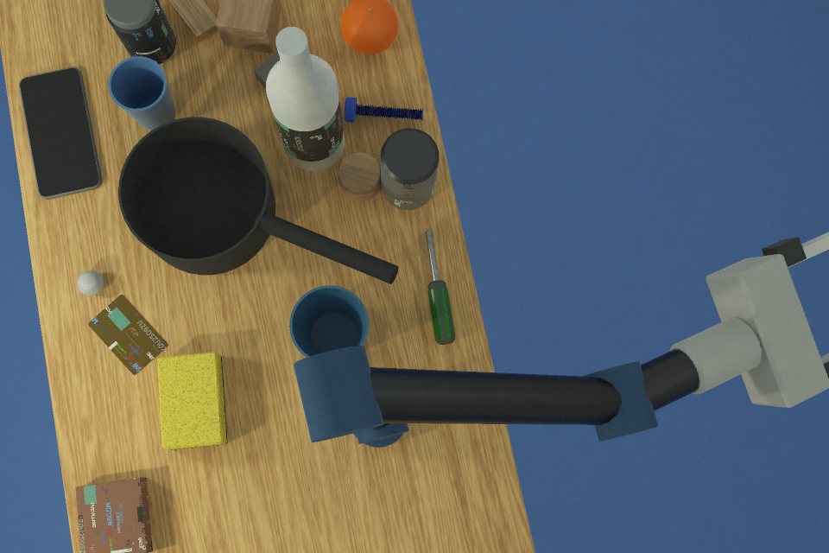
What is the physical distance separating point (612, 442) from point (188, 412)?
1.164m

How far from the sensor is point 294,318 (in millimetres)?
1124

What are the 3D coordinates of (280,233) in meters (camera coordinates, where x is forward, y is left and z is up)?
(1.131, 0.151, 0.048)

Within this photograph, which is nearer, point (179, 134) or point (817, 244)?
point (817, 244)

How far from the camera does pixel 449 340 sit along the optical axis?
1.189 meters

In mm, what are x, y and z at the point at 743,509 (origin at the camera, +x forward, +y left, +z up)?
(2065, -677, -478)

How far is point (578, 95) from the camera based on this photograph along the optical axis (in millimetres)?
2224

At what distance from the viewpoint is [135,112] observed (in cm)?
116.1

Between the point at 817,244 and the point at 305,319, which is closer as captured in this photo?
the point at 817,244

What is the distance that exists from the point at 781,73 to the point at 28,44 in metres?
1.640

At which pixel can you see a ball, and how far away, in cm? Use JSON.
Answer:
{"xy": [90, 282], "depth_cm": 118.3}

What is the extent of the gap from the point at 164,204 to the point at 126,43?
0.196m

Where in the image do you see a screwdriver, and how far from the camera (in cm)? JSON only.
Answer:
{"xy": [439, 300], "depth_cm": 119.7}

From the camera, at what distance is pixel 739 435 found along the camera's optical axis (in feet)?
6.867

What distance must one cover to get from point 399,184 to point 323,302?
16.5 cm

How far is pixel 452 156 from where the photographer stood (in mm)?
2190

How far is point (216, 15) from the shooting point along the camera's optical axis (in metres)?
1.282

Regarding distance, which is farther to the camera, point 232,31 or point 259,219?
point 232,31

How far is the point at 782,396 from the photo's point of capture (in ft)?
2.929
